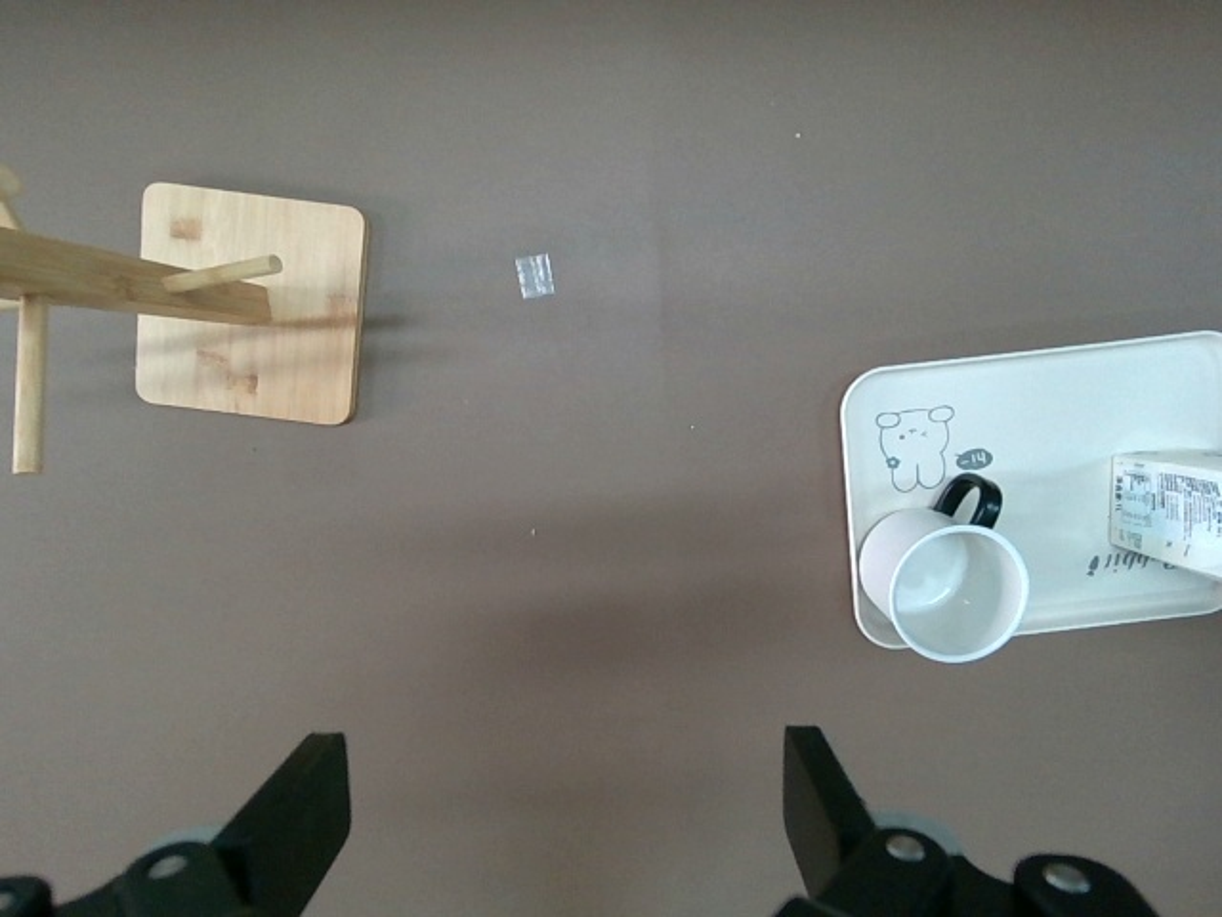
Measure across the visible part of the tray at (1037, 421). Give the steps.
Actual span ≈ 22.0 cm
Opposite edges: (1024, 353), (1055, 628)
Apparent span = sqrt((1055 - 1024)^2 + (628 - 353)^2) = 277 px
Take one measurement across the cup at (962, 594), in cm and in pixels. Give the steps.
Actual span ≈ 10.8 cm
Opposite edges: (914, 509), (993, 649)
Apparent span = sqrt((993 - 914)^2 + (649 - 509)^2) = 161 px
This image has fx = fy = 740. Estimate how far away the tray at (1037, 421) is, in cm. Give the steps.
Depth = focal length * actual span / apparent span = 740 * 22.0 / 277 = 58.8 cm
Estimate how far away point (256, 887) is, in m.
0.114
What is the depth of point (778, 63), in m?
0.529
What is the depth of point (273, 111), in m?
0.530
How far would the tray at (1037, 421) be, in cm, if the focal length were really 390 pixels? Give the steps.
Depth = focal length * actual span / apparent span = 390 * 22.0 / 277 = 31.0 cm
